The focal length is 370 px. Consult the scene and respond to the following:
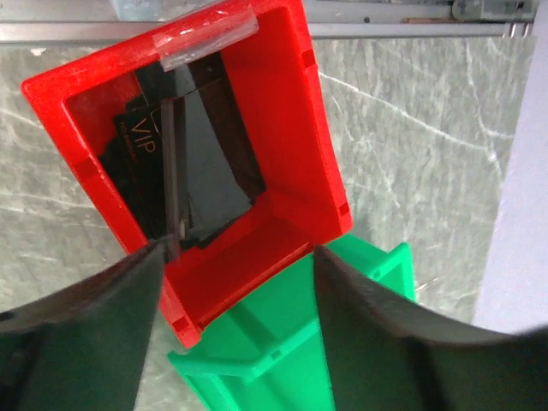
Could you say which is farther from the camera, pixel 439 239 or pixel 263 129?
pixel 439 239

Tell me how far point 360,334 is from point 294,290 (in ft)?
0.59

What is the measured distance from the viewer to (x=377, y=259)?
26.8cm

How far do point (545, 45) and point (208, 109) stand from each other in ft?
1.38

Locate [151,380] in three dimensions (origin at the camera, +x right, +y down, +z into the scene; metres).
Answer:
(-0.095, 0.135, 0.277)

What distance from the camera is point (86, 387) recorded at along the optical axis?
7.8 centimetres

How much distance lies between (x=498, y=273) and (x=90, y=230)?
0.54 metres

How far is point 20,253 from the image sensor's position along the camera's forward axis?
0.655 ft

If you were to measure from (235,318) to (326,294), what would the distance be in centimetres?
14.9

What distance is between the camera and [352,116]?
1.023 ft

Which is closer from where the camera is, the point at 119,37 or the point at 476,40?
the point at 119,37

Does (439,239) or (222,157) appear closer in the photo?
(222,157)

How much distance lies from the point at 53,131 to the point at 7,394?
9.7cm

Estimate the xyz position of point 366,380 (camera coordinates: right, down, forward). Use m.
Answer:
(0.020, 0.038, 0.081)

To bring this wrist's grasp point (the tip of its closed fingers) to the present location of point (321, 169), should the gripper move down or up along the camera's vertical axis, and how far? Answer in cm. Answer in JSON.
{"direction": "up", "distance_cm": 3.8}

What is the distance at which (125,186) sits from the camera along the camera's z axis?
0.21 m

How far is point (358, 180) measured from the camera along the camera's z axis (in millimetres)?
339

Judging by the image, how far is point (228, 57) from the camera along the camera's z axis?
8.76 inches

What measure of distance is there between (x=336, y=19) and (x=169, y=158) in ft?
0.57

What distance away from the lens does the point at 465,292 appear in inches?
21.14

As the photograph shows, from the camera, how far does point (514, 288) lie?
0.53 metres

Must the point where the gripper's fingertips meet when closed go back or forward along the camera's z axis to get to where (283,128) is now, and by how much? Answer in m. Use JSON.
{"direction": "forward", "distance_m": 0.068}

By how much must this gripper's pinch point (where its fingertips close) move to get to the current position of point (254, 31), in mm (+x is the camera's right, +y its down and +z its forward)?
(7, -91, 6)

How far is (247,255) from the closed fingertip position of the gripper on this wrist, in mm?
117

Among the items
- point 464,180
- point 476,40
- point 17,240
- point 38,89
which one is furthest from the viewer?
point 464,180

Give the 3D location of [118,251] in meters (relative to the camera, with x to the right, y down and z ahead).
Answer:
(-0.100, 0.030, 0.232)

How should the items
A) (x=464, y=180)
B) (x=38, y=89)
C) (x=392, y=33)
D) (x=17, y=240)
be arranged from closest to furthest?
(x=38, y=89), (x=17, y=240), (x=392, y=33), (x=464, y=180)
